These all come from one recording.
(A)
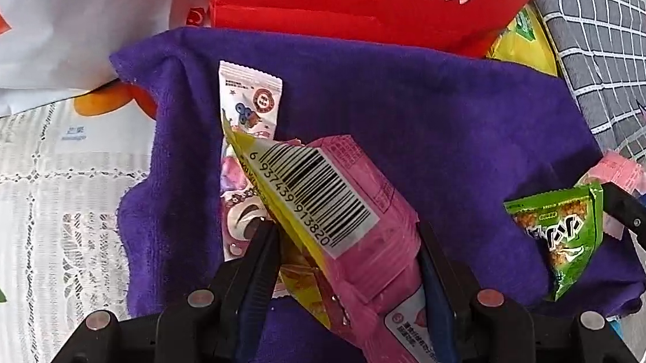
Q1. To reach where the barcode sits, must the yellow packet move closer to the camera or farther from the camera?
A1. closer

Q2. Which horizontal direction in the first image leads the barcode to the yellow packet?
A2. right

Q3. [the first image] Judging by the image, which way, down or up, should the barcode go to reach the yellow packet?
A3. up

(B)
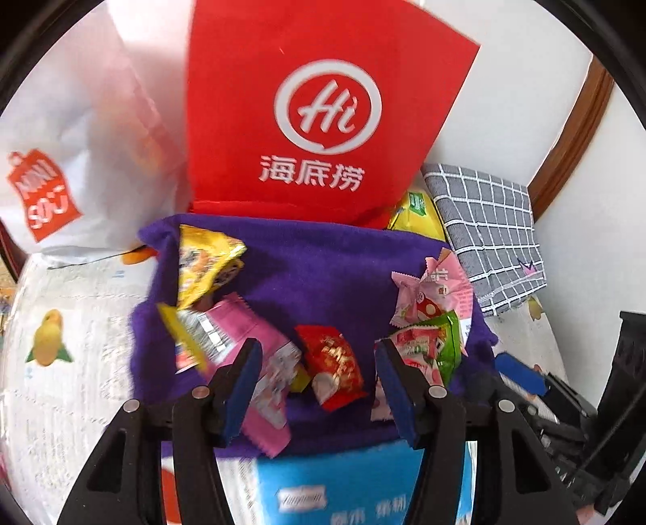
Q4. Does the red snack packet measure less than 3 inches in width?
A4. yes

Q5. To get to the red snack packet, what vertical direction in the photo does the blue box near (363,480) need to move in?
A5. up

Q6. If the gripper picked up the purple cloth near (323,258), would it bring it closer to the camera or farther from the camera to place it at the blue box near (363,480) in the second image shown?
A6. closer

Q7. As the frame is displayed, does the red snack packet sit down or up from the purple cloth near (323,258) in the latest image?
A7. down

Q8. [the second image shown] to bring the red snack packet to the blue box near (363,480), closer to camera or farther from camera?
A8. closer

